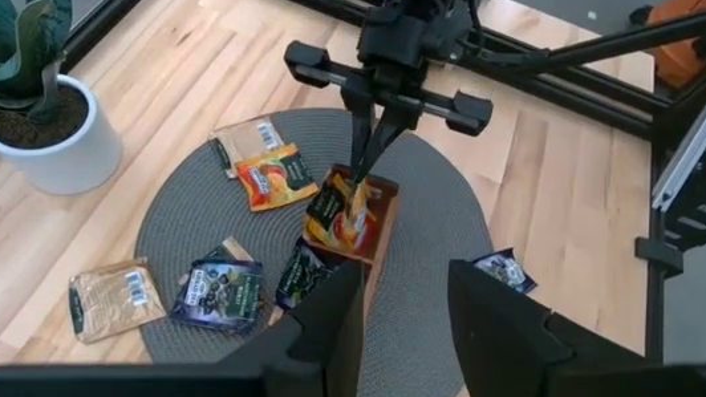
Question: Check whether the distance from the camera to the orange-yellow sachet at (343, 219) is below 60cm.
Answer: Yep.

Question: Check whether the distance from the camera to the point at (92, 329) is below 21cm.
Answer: Nope.

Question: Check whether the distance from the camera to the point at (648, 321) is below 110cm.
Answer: Yep.

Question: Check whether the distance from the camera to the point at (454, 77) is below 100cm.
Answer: Yep.

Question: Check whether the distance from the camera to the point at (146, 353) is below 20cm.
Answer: Nope.

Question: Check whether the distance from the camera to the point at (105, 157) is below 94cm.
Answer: Yep.

